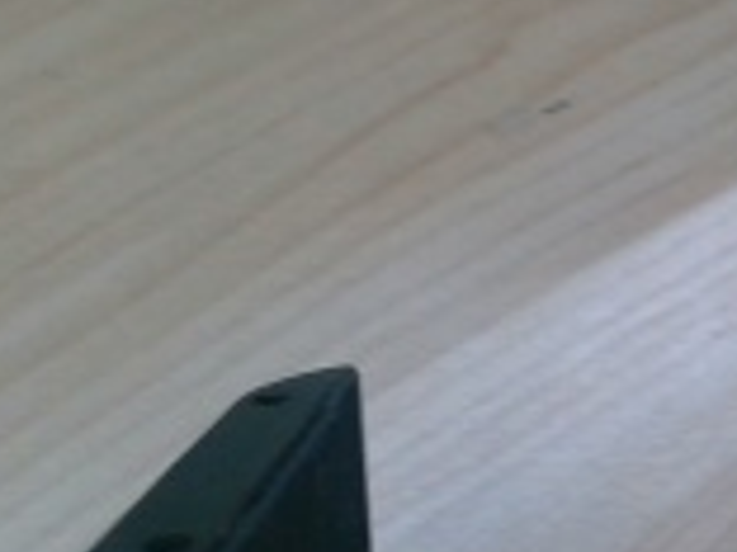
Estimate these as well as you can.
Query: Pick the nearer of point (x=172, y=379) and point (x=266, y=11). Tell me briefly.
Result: Point (x=172, y=379) is in front.
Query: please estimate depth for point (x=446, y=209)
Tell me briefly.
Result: Somewhere near 7.7 in.
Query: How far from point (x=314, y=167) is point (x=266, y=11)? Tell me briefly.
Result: It comes to 1.8 in.
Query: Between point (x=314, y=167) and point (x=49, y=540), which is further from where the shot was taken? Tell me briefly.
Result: Probably point (x=314, y=167).
